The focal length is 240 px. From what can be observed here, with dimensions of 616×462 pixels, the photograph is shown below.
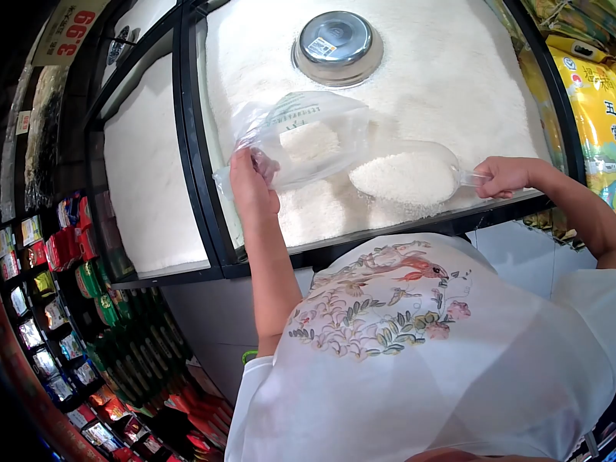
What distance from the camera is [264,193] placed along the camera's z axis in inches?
11.85

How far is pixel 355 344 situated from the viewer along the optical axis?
18.2cm

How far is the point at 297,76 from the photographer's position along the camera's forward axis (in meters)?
0.44

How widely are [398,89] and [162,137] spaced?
747 millimetres

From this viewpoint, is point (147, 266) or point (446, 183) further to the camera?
point (147, 266)

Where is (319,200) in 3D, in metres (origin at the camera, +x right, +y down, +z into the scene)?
(0.025, -0.065, 0.499)

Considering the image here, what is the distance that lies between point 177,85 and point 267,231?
449 mm

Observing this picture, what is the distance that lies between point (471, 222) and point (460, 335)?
247 millimetres

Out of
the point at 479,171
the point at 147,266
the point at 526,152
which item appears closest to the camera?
the point at 479,171

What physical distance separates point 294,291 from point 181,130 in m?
0.42

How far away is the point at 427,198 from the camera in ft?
1.08

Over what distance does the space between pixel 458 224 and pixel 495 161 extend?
4.80 inches

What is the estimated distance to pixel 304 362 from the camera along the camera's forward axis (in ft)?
0.61

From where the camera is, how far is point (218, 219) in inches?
18.95

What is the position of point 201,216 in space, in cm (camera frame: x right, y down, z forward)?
(-23.1, -3.0, 47.4)

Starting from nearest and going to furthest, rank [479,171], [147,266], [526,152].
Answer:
[479,171]
[526,152]
[147,266]

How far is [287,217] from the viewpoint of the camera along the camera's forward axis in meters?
0.51

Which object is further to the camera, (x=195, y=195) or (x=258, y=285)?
(x=195, y=195)

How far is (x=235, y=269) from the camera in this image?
1.601ft

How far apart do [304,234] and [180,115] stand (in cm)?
39.6

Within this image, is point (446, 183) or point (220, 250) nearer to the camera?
point (446, 183)

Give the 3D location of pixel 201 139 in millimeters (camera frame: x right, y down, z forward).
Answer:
(-237, -194, 451)

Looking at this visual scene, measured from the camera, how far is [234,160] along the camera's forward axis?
0.30 metres
